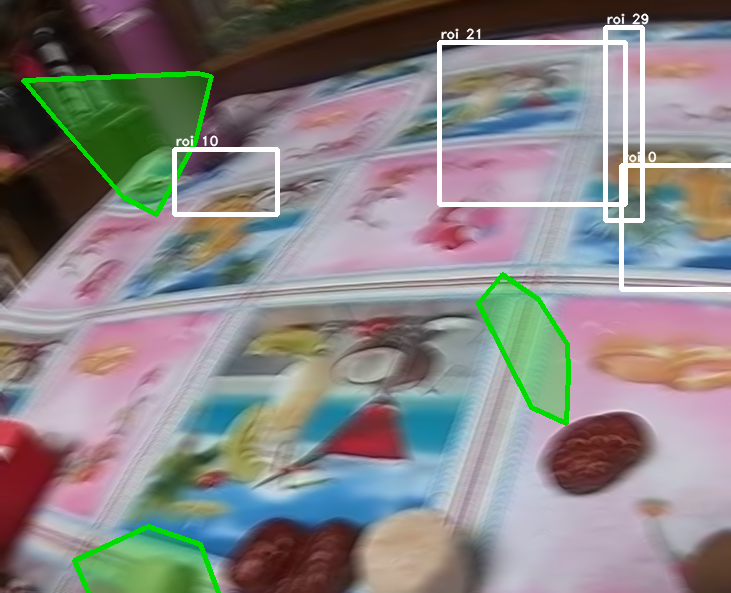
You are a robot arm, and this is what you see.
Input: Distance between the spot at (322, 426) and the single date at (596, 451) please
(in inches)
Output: About 3.8 inches, straight-line.
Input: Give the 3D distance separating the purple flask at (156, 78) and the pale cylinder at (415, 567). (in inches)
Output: ~19.1 inches
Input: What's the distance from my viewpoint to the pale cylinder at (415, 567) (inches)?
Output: 4.9 inches from the camera.
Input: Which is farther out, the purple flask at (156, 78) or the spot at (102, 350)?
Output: The purple flask at (156, 78) is the more distant one.
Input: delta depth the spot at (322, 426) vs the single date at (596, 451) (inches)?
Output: The spot at (322, 426) is farther by 2.4 inches.
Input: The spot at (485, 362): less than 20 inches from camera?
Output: Yep
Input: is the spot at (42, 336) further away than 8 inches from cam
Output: Yep
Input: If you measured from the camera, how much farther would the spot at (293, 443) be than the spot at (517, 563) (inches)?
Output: The spot at (293, 443) is farther by 2.6 inches.
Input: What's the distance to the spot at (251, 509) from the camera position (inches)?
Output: The camera is 7.4 inches from the spot at (251, 509).
